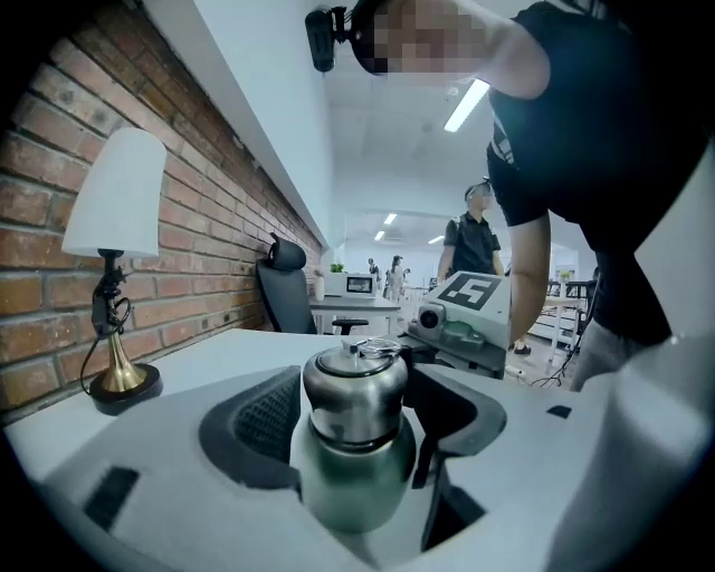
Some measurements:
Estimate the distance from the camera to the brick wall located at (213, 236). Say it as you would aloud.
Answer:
forty-four centimetres
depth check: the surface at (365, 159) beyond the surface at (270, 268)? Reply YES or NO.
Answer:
YES
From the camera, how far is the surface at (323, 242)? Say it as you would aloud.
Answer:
two hundred twenty-one centimetres
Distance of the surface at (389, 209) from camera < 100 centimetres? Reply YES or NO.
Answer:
NO
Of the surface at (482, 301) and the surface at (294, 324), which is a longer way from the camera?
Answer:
the surface at (294, 324)
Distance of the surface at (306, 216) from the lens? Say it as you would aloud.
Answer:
one hundred twenty-four centimetres
